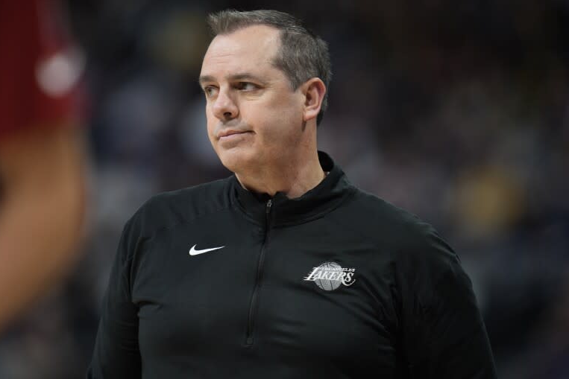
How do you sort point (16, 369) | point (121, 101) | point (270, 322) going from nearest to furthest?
point (270, 322)
point (16, 369)
point (121, 101)

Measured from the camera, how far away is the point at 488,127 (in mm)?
13872

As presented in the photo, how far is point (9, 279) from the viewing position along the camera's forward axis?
4.51 metres

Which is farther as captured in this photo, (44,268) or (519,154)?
(519,154)

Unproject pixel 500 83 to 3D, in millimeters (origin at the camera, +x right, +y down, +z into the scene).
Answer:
(1717, -844, 14441)

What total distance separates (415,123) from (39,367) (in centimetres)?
380

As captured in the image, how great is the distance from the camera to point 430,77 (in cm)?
1479

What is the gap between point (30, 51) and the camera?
4694mm

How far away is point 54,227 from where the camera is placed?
4.60 metres

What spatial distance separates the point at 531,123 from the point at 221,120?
9733 millimetres

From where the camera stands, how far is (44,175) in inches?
185

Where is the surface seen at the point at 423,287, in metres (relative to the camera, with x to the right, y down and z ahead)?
(0.32, 0.23, 4.21)

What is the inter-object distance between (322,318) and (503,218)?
9.23 m

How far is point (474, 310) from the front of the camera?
14.2 ft

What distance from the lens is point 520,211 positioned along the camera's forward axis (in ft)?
42.9

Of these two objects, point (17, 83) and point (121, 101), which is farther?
point (121, 101)

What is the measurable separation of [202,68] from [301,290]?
2.12 feet

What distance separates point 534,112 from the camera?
14.0m

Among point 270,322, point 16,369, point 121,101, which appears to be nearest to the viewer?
point 270,322

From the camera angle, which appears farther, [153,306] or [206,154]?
[206,154]

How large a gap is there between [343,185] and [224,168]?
9.38m

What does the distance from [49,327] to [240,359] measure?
855cm

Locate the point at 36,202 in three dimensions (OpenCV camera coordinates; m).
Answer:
(-0.63, 0.03, 4.59)
